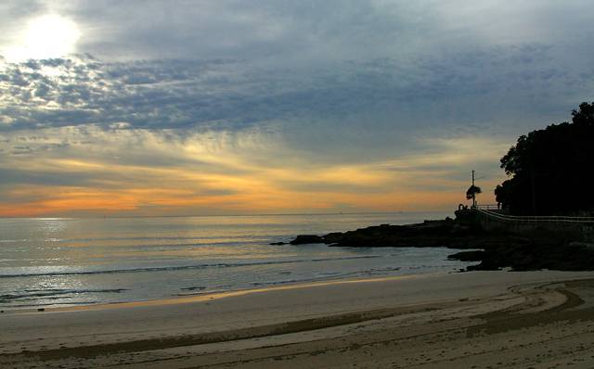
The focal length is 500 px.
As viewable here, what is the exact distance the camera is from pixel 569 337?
9586 millimetres

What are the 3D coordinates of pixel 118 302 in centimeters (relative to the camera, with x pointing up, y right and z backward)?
(-500, -755, -2095)

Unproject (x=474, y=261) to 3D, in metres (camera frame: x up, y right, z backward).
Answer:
(-5.55, 12.74, -35.56)

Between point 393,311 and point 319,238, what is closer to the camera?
point 393,311

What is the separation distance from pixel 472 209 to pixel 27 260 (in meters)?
62.6

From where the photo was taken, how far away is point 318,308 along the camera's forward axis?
15.8 meters

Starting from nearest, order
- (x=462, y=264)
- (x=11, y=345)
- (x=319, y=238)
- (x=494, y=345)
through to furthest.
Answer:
1. (x=494, y=345)
2. (x=11, y=345)
3. (x=462, y=264)
4. (x=319, y=238)

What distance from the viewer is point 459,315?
1283 centimetres

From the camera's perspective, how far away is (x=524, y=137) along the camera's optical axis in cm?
7681

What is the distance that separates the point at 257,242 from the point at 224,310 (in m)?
60.5

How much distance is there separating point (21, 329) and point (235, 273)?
20.4m

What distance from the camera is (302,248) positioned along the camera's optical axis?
59500 millimetres

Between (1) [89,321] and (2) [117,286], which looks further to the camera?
(2) [117,286]

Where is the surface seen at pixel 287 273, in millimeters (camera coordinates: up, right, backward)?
(-5811, -639, -32531)

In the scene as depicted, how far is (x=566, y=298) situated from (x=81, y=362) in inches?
524

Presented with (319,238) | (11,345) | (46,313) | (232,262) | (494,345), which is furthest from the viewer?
(319,238)

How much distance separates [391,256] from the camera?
147ft

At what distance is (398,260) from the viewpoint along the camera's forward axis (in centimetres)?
4041

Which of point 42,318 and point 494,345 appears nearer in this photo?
point 494,345

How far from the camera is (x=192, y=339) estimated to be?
1148cm

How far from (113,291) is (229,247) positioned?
138 ft

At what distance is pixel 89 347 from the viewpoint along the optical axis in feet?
36.2

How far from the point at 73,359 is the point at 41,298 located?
1503cm
